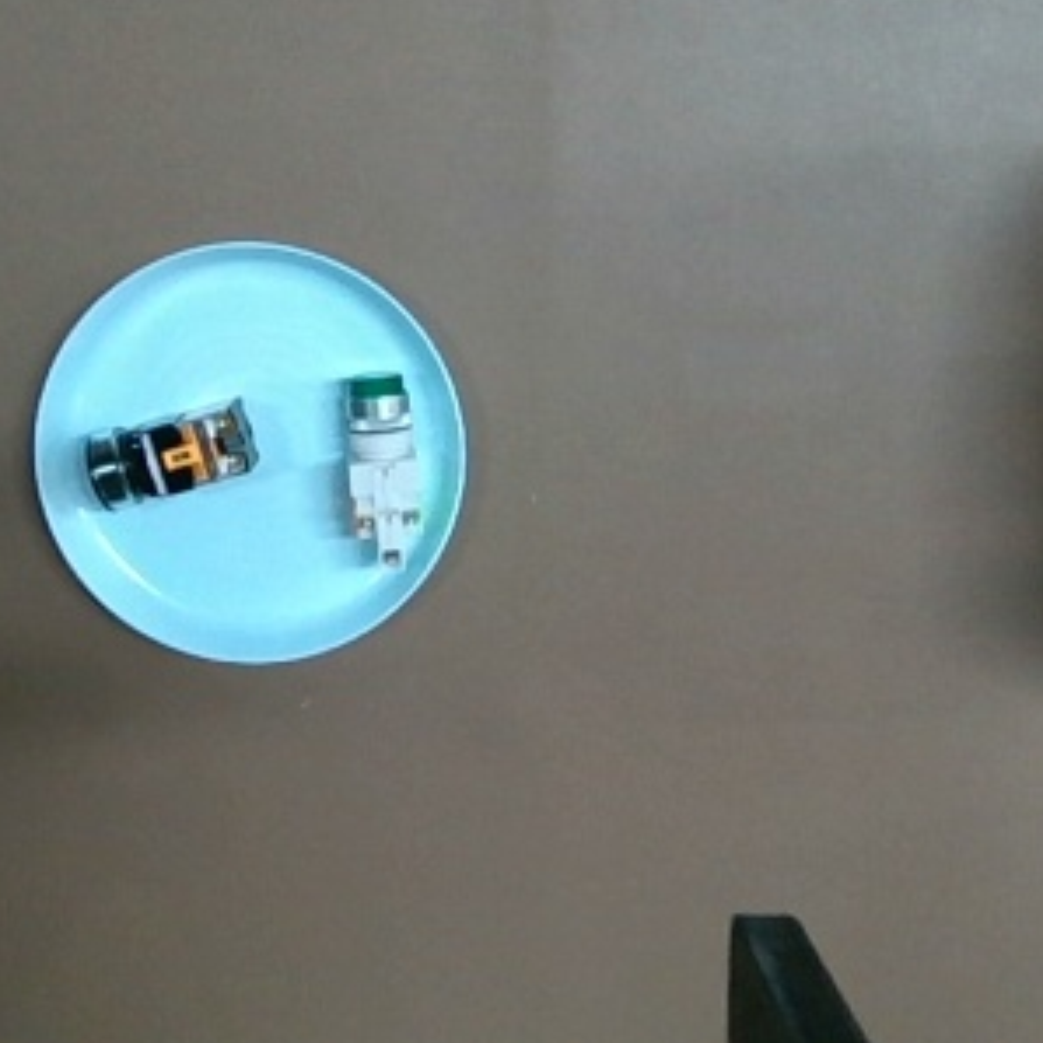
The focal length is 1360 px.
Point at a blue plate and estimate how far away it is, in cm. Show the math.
Position in the image: (239, 572)
Endpoints: (36, 453), (463, 453)
Size in the image = 463 - 36 = 427 px
True size ≈ 18.5 cm
Depth = focal length × true size / size in the image = 1360 × 18.5 / 427 = 58.9 cm
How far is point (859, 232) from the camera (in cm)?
59.1
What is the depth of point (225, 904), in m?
0.638
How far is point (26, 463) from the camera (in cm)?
59.9
